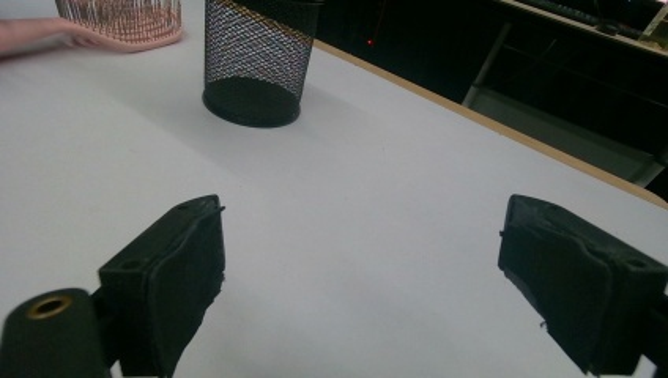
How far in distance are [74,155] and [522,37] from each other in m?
1.649

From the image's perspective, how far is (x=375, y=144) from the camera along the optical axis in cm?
29.8

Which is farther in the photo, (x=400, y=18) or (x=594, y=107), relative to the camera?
(x=400, y=18)

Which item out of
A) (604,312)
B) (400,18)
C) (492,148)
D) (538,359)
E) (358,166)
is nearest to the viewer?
(604,312)

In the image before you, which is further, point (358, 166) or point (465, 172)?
point (465, 172)

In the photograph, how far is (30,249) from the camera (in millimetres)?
148

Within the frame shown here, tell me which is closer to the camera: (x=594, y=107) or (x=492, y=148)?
(x=492, y=148)

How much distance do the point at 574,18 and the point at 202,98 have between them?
137.5cm

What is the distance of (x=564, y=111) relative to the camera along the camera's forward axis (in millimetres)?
1465

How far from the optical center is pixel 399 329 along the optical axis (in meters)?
0.161

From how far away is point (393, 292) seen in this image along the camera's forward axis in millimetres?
177

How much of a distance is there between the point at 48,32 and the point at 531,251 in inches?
14.44

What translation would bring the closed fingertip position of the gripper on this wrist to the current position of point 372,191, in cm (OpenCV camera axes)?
(1.9, -0.5, 12.9)

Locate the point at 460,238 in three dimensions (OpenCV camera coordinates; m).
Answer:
(0.084, 0.033, 0.225)

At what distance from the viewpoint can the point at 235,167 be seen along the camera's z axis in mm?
226

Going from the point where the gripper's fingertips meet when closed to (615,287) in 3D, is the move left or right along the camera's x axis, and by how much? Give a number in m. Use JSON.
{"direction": "right", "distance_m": 0.042}

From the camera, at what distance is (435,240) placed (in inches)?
8.57

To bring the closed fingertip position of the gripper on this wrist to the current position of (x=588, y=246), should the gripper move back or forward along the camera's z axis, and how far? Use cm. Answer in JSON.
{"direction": "back", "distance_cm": 4.4}

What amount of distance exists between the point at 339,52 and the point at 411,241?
0.420 m

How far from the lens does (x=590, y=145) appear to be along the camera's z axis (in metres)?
1.449

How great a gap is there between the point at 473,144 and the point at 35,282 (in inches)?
13.65

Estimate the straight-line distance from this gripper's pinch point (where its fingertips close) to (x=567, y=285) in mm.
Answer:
59

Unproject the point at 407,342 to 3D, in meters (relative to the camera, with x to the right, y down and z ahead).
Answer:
(0.034, 0.071, 0.157)

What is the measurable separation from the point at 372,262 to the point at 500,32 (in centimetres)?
152.3

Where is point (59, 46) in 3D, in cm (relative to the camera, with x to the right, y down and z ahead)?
(-23.9, -12.4, 29.6)

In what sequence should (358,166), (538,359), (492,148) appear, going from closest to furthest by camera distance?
1. (538,359)
2. (358,166)
3. (492,148)

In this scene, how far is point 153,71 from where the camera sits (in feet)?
0.996
